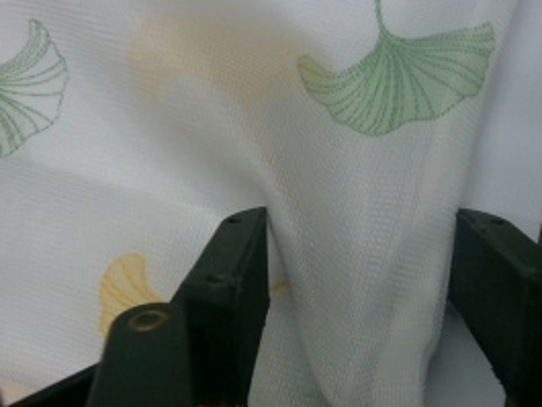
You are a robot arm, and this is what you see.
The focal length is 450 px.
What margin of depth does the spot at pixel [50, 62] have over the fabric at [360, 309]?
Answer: 50 millimetres
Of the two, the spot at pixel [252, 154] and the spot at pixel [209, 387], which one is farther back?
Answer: the spot at pixel [252, 154]
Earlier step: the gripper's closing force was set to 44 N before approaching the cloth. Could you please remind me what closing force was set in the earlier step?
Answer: The closing force was set to 44 N.
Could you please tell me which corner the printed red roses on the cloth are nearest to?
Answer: The cloth doesn't have red roses on it; its print shows fan-shaped leaves in green and yellow.
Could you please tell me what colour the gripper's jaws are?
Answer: The gripper's jaws are black.
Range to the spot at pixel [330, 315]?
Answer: 91 millimetres
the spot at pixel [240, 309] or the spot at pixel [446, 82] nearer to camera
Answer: the spot at pixel [240, 309]
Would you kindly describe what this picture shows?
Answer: The picture is a close-up of a pale, finely textured cloth printed with fan-shaped leaves, hanging in soft folds around the dark jaws of a gripper.
